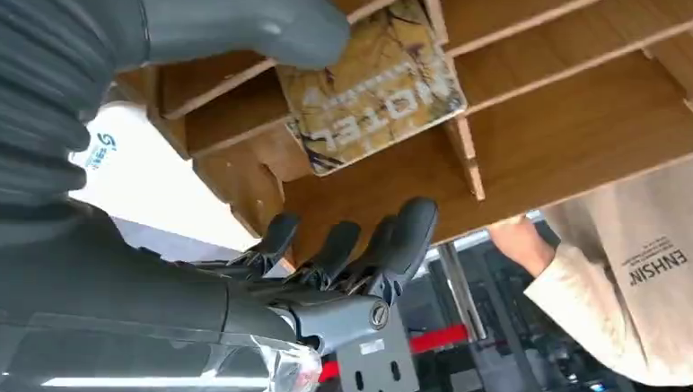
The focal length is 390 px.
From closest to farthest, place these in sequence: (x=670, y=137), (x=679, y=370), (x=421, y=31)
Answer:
(x=421, y=31) → (x=670, y=137) → (x=679, y=370)

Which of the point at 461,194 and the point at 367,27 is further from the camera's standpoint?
the point at 461,194

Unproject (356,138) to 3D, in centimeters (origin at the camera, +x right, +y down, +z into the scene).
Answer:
(0.4, -2.1, 13.9)

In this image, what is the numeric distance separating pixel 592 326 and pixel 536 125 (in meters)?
0.593

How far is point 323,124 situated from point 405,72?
0.034m

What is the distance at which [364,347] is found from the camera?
3.721 feet

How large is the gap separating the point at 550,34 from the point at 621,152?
0.256ft

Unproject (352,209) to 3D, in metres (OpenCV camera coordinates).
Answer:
(0.004, 0.008, 0.239)

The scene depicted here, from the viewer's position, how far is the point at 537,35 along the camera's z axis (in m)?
0.176

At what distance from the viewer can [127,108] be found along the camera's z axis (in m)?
0.232

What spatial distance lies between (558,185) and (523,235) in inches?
20.45

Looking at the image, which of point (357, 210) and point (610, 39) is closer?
point (610, 39)

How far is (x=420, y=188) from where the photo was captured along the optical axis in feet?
0.761

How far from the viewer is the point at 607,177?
0.658ft

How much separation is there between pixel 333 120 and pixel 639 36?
135mm

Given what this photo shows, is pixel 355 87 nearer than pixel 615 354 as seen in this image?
Yes

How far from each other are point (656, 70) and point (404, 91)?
17.3 cm

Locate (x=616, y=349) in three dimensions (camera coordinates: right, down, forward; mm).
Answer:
(455, 259, 646)

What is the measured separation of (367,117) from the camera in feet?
0.456

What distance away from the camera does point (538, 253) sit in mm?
681

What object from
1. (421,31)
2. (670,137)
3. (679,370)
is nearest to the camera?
(421,31)

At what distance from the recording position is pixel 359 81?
0.141 metres

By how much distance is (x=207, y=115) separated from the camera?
0.162 meters
